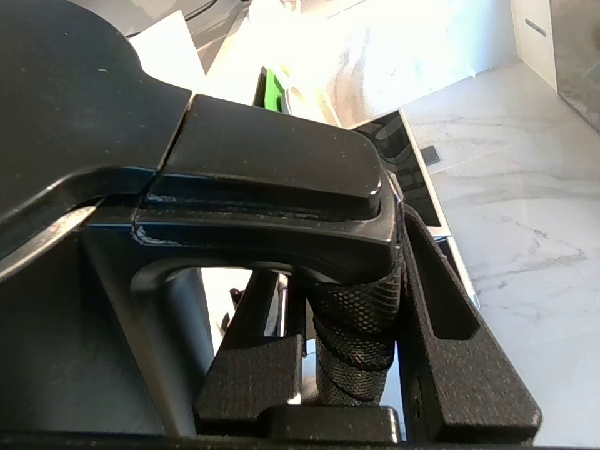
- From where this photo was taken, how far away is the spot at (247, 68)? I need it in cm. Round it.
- 90 cm
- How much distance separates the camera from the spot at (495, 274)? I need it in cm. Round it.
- 89 cm
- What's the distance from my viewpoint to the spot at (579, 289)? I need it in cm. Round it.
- 78 cm
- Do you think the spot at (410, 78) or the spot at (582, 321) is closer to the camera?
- the spot at (582, 321)
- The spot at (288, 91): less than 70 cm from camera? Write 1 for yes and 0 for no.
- 0
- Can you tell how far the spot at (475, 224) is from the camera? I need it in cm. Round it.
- 101 cm
